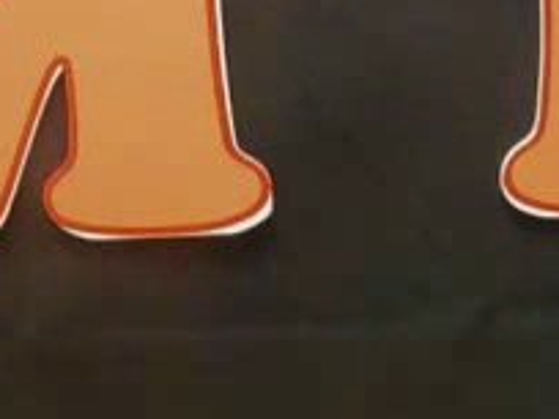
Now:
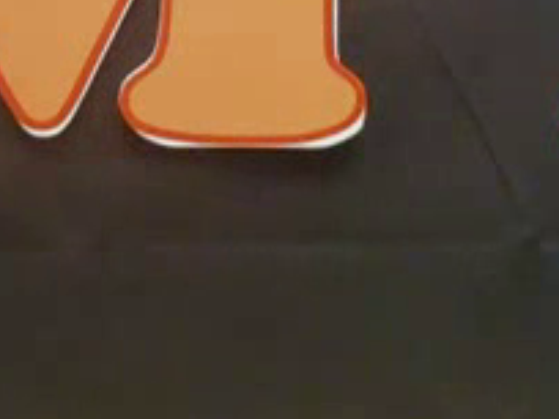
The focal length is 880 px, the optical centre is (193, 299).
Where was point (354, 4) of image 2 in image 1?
[248, 93]
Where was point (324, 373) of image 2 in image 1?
out of view
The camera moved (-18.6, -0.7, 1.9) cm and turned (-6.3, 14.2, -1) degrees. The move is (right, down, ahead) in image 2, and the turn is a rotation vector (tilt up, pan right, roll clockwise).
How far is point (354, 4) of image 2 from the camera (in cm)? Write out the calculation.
Match in image 1: (248, 93)
Lens distortion: too large to triangulate
Depth ≈ 49.1 cm
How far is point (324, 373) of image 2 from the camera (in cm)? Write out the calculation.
Match in image 1: out of view, so can't triangulate
Depth ≈ 61.3 cm
